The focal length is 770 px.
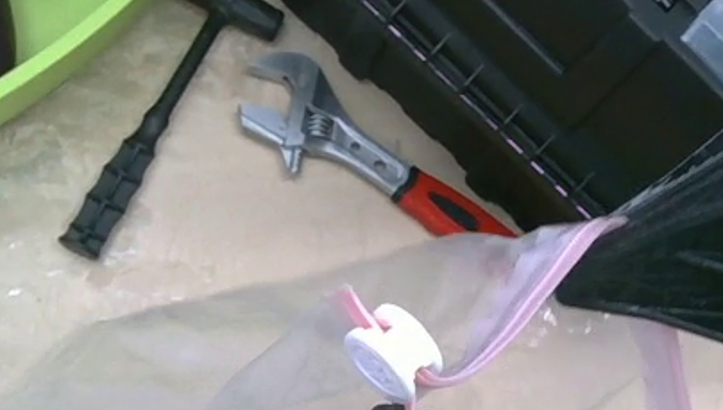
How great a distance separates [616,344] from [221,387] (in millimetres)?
274

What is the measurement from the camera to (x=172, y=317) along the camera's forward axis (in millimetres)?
464

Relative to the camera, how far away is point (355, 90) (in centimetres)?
54.8

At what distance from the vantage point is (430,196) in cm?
51.9

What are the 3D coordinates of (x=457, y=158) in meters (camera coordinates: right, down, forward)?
(0.068, -0.032, 0.541)

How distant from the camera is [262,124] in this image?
1.666 ft

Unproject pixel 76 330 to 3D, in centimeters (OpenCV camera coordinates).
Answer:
(-15.9, 7.2, 44.8)

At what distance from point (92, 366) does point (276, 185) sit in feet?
0.512

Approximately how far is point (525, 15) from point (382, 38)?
0.108 metres

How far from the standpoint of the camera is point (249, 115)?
0.508 meters

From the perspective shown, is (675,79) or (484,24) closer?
(675,79)

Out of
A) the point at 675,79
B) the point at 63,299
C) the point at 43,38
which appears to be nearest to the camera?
the point at 675,79

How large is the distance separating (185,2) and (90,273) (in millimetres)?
192

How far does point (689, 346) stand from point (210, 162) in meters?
0.367

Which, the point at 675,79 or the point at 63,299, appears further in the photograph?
the point at 63,299

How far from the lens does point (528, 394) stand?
499mm

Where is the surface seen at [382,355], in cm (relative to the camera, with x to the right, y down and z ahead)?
(0.4, 2.6, 13.2)

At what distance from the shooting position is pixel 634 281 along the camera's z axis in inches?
7.91

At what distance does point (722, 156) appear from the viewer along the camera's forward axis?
187 millimetres

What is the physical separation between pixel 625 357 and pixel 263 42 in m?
0.332

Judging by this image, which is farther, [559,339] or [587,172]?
[559,339]

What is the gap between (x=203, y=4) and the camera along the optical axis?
1.743 ft

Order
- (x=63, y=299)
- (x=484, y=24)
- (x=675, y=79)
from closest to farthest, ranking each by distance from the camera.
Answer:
1. (x=675, y=79)
2. (x=484, y=24)
3. (x=63, y=299)
